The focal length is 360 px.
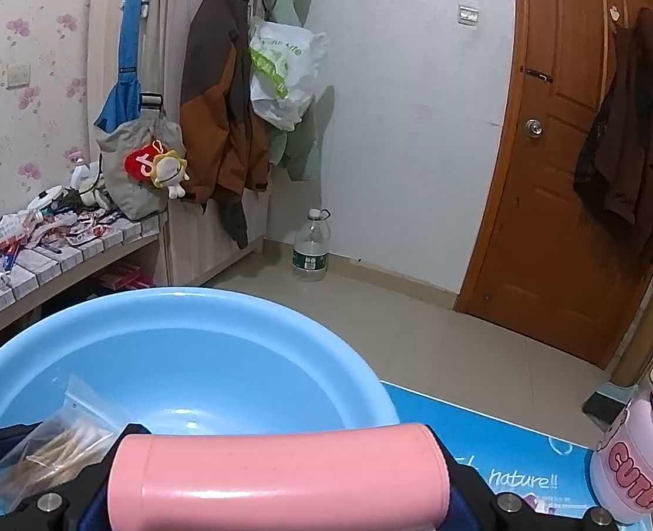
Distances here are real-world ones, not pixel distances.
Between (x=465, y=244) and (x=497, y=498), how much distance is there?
1.54m

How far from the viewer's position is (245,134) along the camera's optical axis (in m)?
1.02

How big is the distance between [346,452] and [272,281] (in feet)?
5.01

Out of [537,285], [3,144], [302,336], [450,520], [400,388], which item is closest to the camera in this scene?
[450,520]

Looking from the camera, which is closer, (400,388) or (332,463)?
(332,463)

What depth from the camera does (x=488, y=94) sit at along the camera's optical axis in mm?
1223

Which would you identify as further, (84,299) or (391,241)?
(391,241)

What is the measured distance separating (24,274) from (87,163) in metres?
0.65

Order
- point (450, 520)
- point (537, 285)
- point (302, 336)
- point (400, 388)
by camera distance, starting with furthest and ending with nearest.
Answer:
point (537, 285) → point (400, 388) → point (302, 336) → point (450, 520)

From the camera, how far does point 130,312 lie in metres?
0.24

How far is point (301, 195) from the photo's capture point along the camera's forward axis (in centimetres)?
168.4

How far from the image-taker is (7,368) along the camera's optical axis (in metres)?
0.15

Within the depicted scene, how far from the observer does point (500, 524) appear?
0.06 metres

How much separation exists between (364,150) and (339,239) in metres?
0.44

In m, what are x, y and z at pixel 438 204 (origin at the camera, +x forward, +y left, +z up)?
(1.477, -0.478, 0.272)

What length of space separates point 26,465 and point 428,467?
0.16 meters

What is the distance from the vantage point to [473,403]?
3.541ft

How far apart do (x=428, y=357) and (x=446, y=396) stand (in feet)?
0.64

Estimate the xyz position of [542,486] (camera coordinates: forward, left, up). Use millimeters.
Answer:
(233, -203, -181)

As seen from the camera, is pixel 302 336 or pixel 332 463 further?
pixel 302 336

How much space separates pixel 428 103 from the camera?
133.1 centimetres

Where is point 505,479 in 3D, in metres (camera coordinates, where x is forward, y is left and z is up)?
(0.240, -0.161, -0.171)

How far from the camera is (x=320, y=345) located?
22.5 cm
